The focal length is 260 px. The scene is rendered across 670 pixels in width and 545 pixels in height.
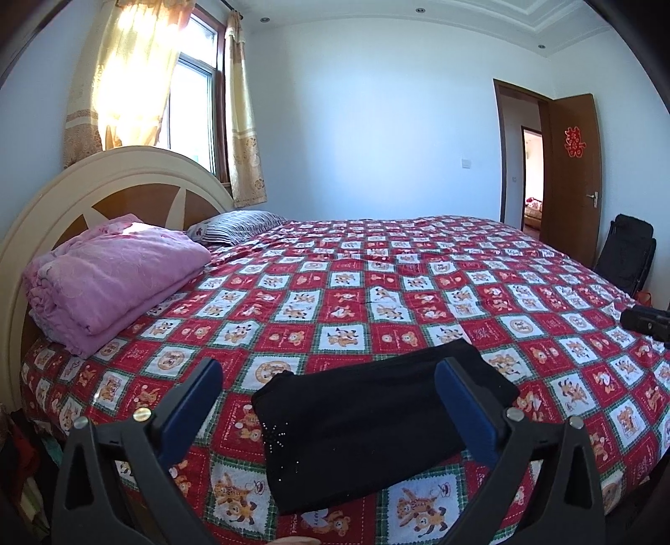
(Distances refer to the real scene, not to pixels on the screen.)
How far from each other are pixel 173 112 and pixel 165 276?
4.129 feet

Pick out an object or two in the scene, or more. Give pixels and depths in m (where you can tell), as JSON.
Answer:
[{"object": "black pants", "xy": [369, 424], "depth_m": 0.247}, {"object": "red patchwork bedspread", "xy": [377, 294], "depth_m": 0.574}, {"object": "brown door", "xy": [574, 176]}, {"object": "round headboard", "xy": [83, 180]}, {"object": "folded pink blanket", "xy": [112, 277], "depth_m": 0.423}, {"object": "black bag", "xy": [628, 256]}]

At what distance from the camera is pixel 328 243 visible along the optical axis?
100.5 cm

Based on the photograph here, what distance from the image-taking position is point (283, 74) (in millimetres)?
1879

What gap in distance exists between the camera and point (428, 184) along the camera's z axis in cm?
218.1

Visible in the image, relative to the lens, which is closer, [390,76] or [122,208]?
[122,208]

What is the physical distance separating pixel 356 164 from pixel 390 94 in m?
0.81

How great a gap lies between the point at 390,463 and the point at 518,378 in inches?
9.33

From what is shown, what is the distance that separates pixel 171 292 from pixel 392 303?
1.897 ft

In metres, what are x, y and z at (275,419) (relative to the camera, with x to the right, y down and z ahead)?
(-0.053, 0.136, 0.233)

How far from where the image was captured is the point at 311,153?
2206 mm

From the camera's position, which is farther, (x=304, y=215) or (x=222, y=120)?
(x=304, y=215)

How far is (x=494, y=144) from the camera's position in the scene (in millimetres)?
1884

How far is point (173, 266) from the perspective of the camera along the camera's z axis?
0.62 meters

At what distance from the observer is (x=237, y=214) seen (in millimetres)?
1357

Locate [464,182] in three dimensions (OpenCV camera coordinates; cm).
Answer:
(135.1, -100.8, 211.0)

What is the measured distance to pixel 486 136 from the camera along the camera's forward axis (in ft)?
6.14

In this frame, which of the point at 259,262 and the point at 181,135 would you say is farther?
the point at 181,135
